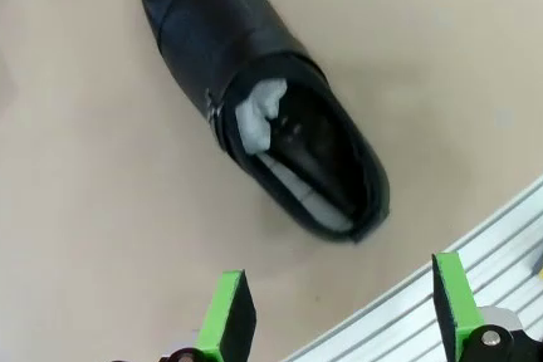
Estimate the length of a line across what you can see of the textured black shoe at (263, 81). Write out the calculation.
Actual span ≈ 7.3 cm
Edges: (207, 119), (306, 52)
Span in pixels = √((306 - 207)² + (119 - 52)²) = 120 px
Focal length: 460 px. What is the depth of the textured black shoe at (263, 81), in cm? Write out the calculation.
Depth = focal length · actual span / span in pixels = 460 · 7.3 / 120 = 28.0 cm
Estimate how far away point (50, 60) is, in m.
0.334
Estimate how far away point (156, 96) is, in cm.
34.2
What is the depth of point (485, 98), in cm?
35.7
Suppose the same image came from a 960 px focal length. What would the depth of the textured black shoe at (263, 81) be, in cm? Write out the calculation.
Depth = focal length · actual span / span in pixels = 960 · 7.3 / 120 = 58.4 cm
